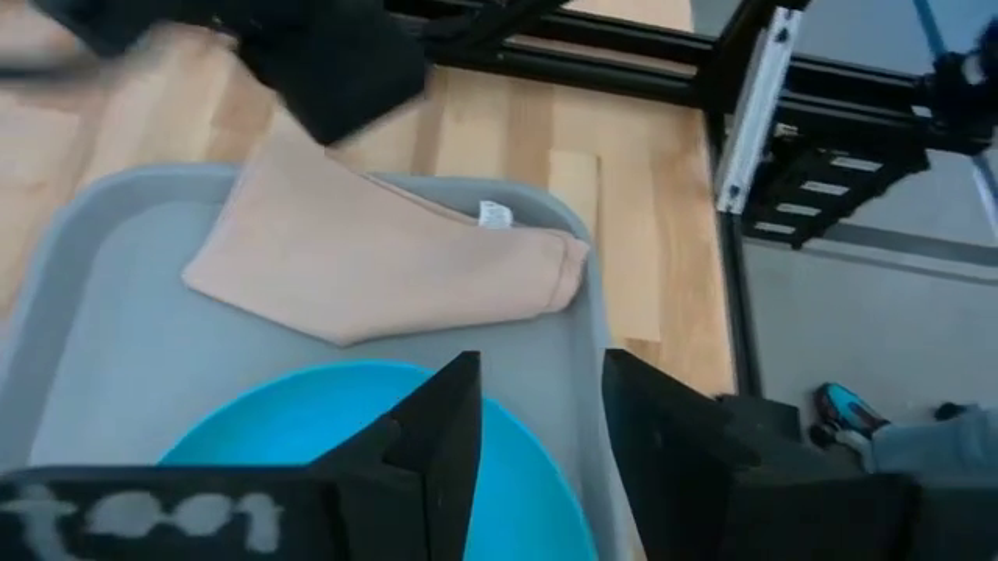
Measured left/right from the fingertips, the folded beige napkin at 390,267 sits 9 cm left.
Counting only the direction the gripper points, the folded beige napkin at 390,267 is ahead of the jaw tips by 24 cm.
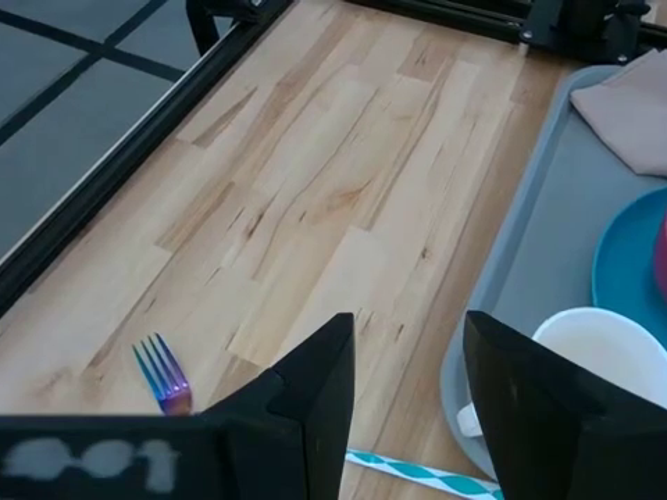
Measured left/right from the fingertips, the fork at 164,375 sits 17 cm left.
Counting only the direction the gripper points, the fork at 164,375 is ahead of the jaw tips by 19 cm.
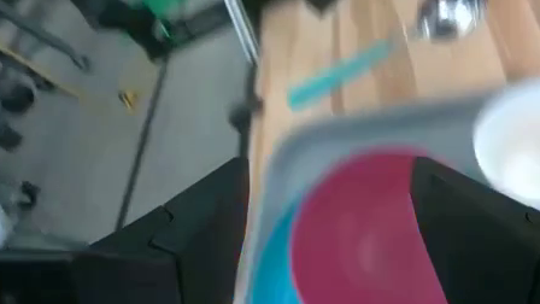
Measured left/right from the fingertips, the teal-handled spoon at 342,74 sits 5 cm right.
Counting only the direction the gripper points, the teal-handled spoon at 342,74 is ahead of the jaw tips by 39 cm.
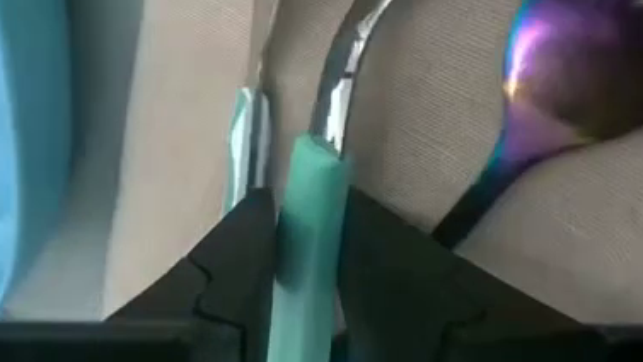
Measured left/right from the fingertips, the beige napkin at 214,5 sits 2 cm left.
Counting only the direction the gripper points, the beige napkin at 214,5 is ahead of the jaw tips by 1 cm.
